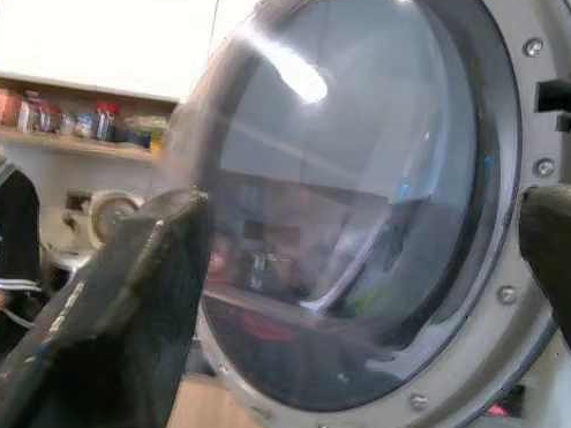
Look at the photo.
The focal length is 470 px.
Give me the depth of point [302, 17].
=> Point [302, 17] lies at roughly 438 mm from the camera.
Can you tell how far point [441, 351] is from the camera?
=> The camera sees point [441, 351] at a depth of 295 mm.
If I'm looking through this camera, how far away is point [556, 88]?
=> From where the picture was taken, point [556, 88] is about 261 mm away.
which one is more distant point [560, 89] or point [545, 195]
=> When point [560, 89] and point [545, 195] are compared by camera distance, the farther is point [560, 89].
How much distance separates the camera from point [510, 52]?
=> The distance from the camera to point [510, 52] is 283 mm.
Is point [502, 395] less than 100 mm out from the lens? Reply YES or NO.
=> NO.
